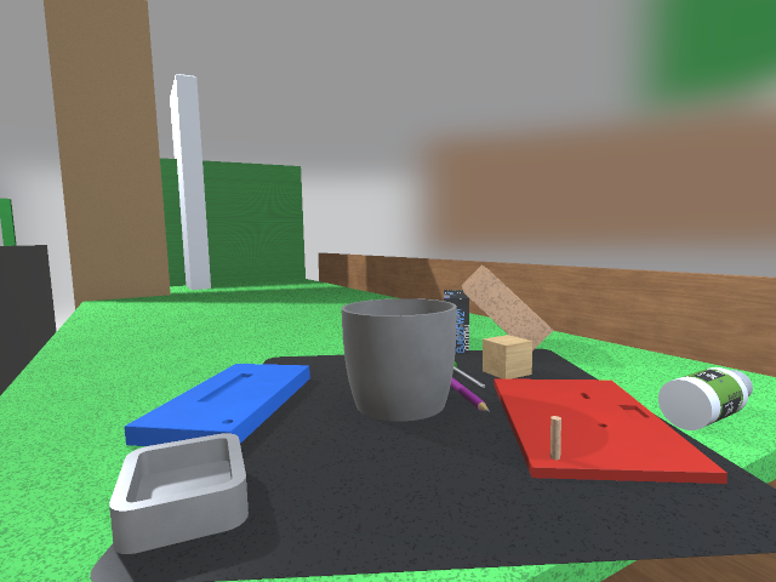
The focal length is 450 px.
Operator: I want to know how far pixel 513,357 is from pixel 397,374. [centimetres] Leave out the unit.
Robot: 19.9
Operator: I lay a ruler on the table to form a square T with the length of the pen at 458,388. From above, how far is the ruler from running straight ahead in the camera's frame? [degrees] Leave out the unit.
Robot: 76
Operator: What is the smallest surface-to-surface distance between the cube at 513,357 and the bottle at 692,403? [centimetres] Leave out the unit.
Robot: 16.5
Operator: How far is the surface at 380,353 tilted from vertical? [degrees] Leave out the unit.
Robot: 3
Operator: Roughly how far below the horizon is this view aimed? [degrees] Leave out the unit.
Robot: 7
